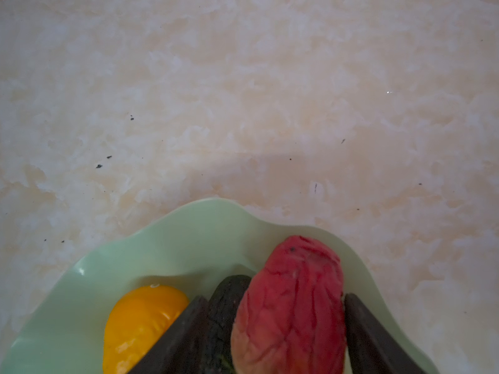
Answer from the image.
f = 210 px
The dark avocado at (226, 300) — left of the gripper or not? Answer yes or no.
yes
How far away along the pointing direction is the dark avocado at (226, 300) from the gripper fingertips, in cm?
2.1 cm
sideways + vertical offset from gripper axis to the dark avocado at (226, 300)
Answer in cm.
left by 2.6 cm; down by 2.4 cm
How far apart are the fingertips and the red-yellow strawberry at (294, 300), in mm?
18 mm
